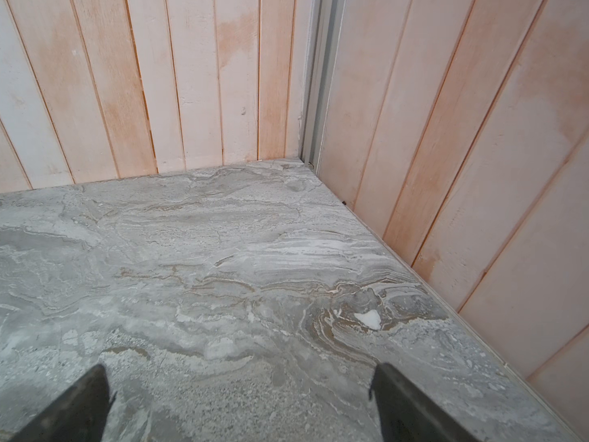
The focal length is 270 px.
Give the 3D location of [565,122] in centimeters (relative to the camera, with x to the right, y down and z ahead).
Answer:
(18.7, -6.4, 23.1)

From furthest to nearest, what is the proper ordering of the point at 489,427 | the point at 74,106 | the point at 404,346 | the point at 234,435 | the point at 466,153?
the point at 74,106 > the point at 466,153 > the point at 404,346 > the point at 489,427 > the point at 234,435

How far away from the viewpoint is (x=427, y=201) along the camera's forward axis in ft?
1.099

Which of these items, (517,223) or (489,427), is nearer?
(489,427)

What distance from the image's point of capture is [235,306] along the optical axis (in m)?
0.242

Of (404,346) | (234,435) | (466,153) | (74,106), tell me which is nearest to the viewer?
(234,435)

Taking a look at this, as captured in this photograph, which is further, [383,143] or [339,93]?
[339,93]

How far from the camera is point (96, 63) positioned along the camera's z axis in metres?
0.341

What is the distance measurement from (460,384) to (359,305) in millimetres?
83

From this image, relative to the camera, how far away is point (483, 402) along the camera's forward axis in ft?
0.693

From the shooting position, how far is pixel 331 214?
376 millimetres

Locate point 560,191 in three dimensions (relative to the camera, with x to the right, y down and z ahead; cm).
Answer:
(19.0, -2.0, 23.8)

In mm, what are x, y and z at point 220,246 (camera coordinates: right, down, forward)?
(-87, 28, 302)

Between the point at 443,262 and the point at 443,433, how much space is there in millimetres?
280

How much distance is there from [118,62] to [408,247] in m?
0.457

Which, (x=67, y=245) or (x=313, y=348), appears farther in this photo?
(x=67, y=245)

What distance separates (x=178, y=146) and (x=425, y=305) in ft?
1.327

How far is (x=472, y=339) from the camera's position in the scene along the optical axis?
250mm

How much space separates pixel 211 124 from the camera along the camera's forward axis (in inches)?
17.42

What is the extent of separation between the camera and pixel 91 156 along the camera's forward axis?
0.392 m

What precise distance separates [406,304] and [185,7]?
43.4 centimetres

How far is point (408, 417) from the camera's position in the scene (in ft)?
0.272

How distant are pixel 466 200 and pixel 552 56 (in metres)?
0.113
